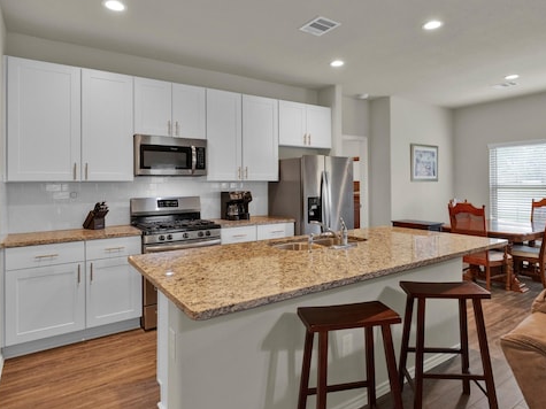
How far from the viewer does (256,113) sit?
427 centimetres

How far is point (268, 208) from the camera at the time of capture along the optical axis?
15.6 feet

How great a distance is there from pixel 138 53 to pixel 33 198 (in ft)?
5.50

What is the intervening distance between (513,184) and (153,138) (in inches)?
211

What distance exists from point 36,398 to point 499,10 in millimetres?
4169

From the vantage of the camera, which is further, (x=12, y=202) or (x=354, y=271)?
(x=12, y=202)

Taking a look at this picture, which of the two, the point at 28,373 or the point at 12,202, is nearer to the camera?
the point at 28,373

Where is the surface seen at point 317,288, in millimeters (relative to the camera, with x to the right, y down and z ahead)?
(196, 366, 1618)

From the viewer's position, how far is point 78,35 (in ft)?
10.6

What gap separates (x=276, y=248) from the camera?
2.51 m

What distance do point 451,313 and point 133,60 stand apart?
12.2 ft

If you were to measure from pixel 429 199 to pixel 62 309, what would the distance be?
538 cm

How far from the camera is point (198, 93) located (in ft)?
12.6

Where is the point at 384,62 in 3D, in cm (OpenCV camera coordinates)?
(121, -154, 392)

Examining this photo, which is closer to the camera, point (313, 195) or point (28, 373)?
point (28, 373)

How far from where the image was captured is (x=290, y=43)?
3.38m

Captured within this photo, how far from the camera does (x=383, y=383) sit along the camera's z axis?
228 cm

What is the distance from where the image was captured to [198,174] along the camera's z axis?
3859 mm

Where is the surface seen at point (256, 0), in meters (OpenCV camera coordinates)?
(-0.11, -1.46, 2.60)

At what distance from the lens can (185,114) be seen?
3.77 meters

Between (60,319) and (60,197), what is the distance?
3.66ft

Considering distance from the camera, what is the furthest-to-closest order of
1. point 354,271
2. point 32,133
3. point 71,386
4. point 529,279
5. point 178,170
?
point 529,279, point 178,170, point 32,133, point 71,386, point 354,271

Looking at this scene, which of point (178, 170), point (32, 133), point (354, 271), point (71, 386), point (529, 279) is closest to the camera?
point (354, 271)
